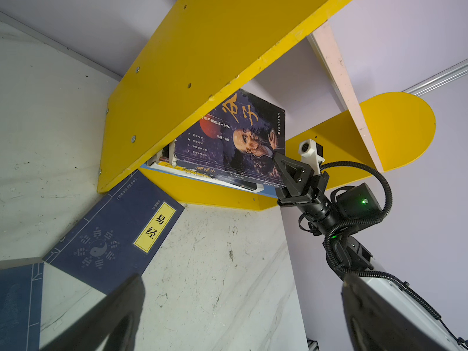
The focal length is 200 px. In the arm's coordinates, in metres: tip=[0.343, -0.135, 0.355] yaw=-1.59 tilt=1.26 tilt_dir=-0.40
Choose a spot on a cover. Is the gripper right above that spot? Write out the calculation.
Cover: at (13, 296)
Where the gripper would land: (55, 314)
Gap right in the picture ≈ -0.050 m
Gap up in the picture ≈ 0.015 m
Picture right, in the arm's axes = (cos(yaw), sin(yaw)) = (cos(-1.59), sin(-1.59)) = (-0.019, -1.000)
Picture up, in the arm's axes = (-sin(yaw), cos(yaw)) = (1.000, -0.019)
Move = gap right × picture right + gap up × picture up = -0.050 × (-0.019, -1.000) + 0.015 × (1.000, -0.019) = (0.016, 0.050) m
Goal = tip + move = (0.343, -0.135) + (0.016, 0.050) = (0.359, -0.085) m
Length of the move = √(0.016² + 0.050²) = 0.052 m
Lined up (within 0.02 m)? 0.052 ≥ 0.02, so no
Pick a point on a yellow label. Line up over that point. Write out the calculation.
Yellow label: at (146, 239)
Where the gripper would land: (55, 314)
Gap right in the picture ≈ 0.085 m
Gap up in the picture ≈ 0.114 m
Picture right, in the arm's axes = (cos(yaw), sin(yaw)) = (cos(-1.59), sin(-1.59)) = (-0.019, -1.000)
Picture up, in the arm's axes = (-sin(yaw), cos(yaw)) = (1.000, -0.019)
Move = gap right × picture right + gap up × picture up = 0.085 × (-0.019, -1.000) + 0.114 × (1.000, -0.019) = (0.112, -0.087) m
Goal = tip + move = (0.343, -0.135) + (0.112, -0.087) = (0.455, -0.222) m
Length of the move = √(0.112² + (-0.087)²) = 0.142 m
Lined up to begin with (within 0.02 m)? 0.142 ≥ 0.02, so no
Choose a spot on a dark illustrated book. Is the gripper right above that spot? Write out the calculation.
Dark illustrated book: at (109, 247)
Where the gripper would land: (55, 314)
Gap right in the picture ≈ 0.031 m
Gap up in the picture ≈ 0.089 m
Picture right, in the arm's axes = (cos(yaw), sin(yaw)) = (cos(-1.59), sin(-1.59)) = (-0.019, -1.000)
Picture up, in the arm's axes = (-sin(yaw), cos(yaw)) = (1.000, -0.019)
Move = gap right × picture right + gap up × picture up = 0.031 × (-0.019, -1.000) + 0.089 × (1.000, -0.019) = (0.088, -0.033) m
Goal = tip + move = (0.343, -0.135) + (0.088, -0.033) = (0.431, -0.168) m
Length of the move = √(0.088² + (-0.033)²) = 0.094 m
Lined up (within 0.02 m)? 0.094 ≥ 0.02, so no
